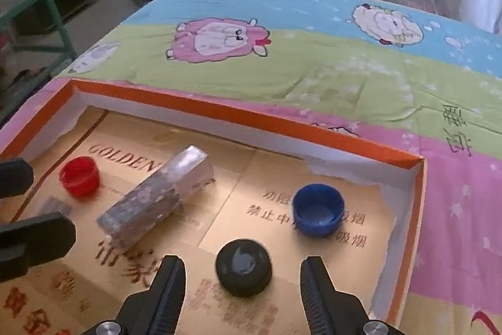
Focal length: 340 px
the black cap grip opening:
2.9 centimeters
